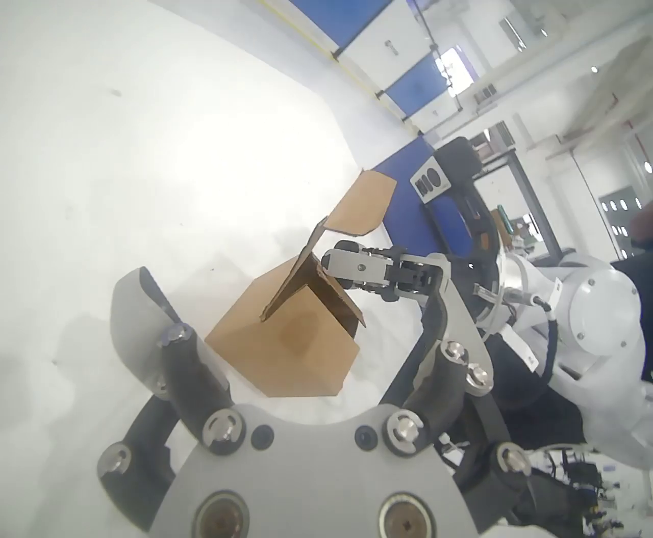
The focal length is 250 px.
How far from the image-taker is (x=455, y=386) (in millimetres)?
73

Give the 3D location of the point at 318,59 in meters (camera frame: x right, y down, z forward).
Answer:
(0.007, -2.453, 2.753)

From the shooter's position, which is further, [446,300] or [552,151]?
[552,151]

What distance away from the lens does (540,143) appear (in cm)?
528.0

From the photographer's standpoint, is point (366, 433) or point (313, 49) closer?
point (366, 433)

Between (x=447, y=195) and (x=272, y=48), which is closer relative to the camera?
(x=447, y=195)

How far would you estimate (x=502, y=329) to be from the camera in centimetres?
17.9

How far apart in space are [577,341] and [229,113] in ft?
1.454

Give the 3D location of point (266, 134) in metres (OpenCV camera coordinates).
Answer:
(-0.076, -0.200, 0.359)

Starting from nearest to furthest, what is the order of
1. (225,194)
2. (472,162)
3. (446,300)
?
(446,300)
(472,162)
(225,194)

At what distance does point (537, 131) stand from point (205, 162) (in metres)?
7.745

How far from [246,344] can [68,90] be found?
0.256 m

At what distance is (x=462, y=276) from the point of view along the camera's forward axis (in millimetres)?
212

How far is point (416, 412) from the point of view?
67mm

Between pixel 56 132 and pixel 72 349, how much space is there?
0.163 metres

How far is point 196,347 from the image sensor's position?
0.079 metres

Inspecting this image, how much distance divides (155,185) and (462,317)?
0.822 feet

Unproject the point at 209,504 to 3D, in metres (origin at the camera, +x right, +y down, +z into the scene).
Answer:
(-0.022, 0.049, 0.047)

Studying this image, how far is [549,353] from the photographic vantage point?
0.608ft

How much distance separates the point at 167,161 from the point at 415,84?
534.5cm

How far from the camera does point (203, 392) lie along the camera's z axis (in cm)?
6.8

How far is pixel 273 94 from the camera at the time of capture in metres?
0.411

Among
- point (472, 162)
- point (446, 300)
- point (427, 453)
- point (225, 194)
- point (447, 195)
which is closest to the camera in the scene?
point (427, 453)
